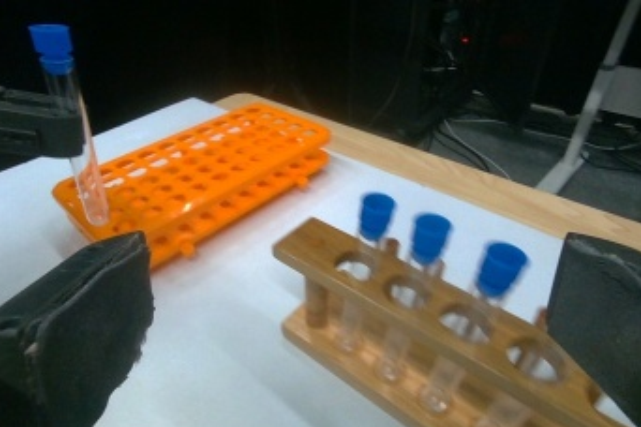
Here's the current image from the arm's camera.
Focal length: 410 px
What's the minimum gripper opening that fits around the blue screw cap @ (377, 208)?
14 mm.
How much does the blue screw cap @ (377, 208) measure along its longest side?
21 mm.
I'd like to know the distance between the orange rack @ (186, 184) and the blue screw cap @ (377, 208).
213 mm.
